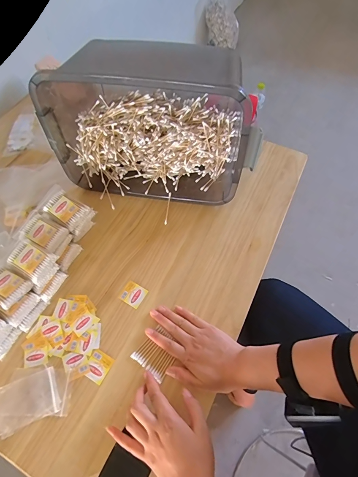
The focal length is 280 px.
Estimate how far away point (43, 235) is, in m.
0.506
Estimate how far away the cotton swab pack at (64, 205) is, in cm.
53.8
